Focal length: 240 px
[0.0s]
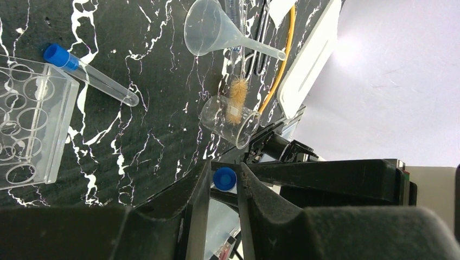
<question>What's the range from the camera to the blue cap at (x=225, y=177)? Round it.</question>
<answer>Approximately 13 centimeters.</answer>
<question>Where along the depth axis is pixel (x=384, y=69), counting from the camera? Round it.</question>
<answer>Approximately 68 centimeters.</answer>
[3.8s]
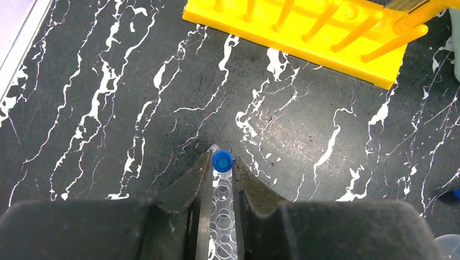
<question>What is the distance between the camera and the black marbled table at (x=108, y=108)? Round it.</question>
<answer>Approximately 26 centimeters.</answer>
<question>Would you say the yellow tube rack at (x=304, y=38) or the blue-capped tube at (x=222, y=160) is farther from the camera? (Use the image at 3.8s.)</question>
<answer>The yellow tube rack.</answer>
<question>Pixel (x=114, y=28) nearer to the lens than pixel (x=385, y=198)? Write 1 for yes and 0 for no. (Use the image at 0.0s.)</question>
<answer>0</answer>
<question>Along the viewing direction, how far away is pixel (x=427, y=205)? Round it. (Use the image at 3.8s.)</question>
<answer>Approximately 24 centimeters.</answer>
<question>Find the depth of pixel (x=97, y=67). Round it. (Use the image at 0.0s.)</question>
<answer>Approximately 19 centimeters.</answer>
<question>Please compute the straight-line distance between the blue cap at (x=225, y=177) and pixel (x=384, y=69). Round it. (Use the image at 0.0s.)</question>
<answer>Approximately 75 centimeters.</answer>
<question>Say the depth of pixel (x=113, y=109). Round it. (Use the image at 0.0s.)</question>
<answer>Approximately 22 centimeters.</answer>
